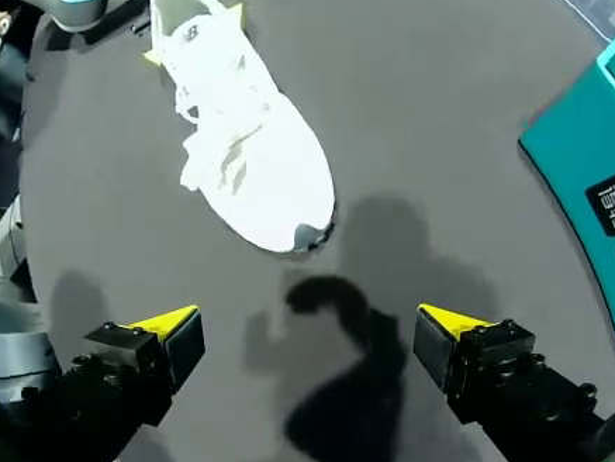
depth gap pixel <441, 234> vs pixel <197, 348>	13.8 cm
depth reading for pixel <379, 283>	24.2 cm
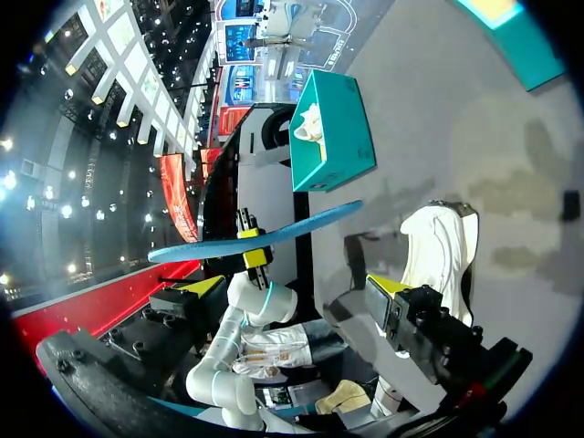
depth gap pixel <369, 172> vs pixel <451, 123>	27.2 cm
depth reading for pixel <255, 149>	271.5 cm
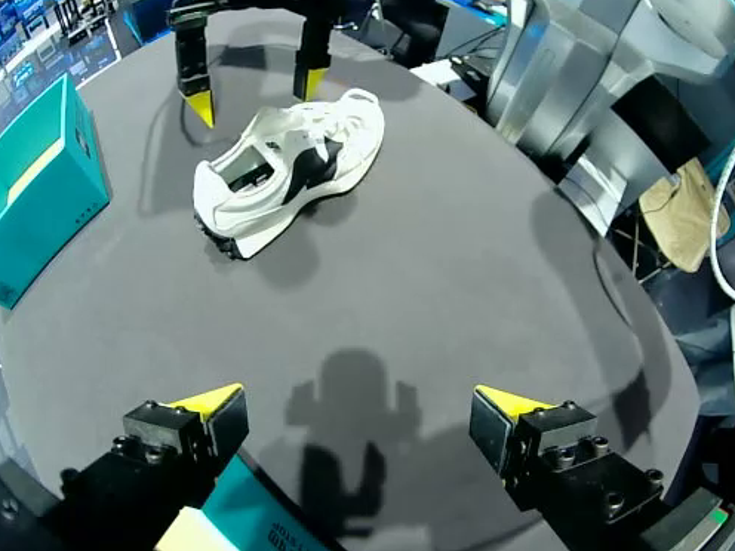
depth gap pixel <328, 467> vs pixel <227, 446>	19.3 cm
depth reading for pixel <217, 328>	31.9 cm
